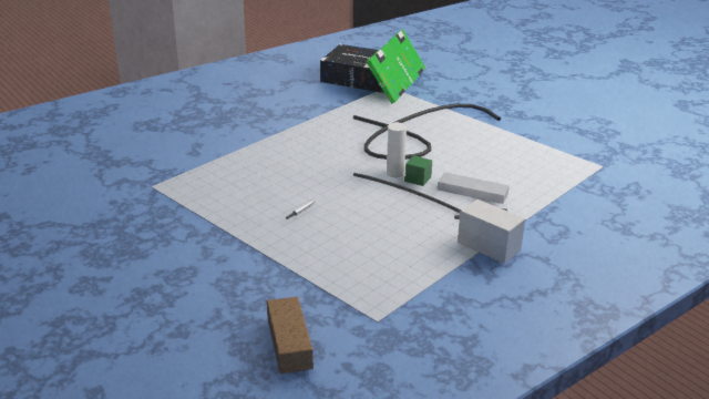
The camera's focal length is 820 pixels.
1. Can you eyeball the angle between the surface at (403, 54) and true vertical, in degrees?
35
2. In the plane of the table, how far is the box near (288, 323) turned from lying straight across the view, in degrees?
77
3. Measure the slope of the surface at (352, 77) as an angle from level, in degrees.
90
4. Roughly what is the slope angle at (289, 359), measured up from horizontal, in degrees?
90
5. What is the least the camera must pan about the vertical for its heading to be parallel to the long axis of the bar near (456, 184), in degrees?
68
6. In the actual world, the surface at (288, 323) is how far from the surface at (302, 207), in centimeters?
22
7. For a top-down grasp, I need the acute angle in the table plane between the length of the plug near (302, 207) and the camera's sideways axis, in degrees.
53
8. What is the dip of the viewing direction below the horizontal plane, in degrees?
31
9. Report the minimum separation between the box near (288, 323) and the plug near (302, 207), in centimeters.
16
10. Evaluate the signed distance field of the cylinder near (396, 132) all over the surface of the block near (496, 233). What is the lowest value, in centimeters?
14
